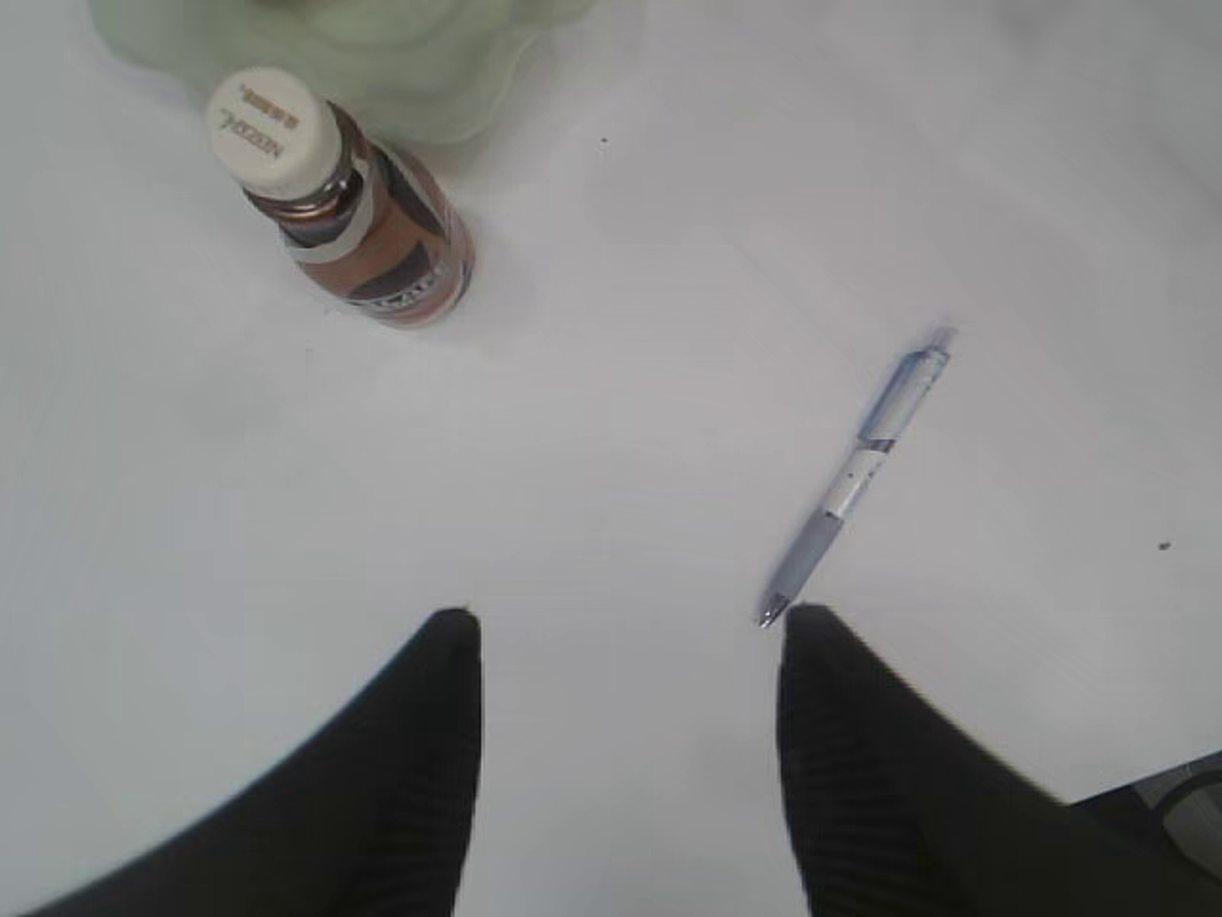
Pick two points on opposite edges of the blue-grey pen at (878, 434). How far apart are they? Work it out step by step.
Real size ~ 14.9 cm
Edge pixels: (758, 621), (946, 329)
Apparent size = sqrt((946 - 758)**2 + (621 - 329)**2) = 347 px
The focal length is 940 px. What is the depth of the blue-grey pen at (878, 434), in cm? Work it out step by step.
Depth = focal length * real size / apparent size = 940 * 14.9 / 347 = 40.4 cm
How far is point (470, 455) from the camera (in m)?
0.41
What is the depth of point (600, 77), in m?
0.41
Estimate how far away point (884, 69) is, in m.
0.41
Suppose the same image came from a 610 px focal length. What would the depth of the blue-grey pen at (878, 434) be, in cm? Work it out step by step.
Depth = focal length * real size / apparent size = 610 * 14.9 / 347 = 26.2 cm
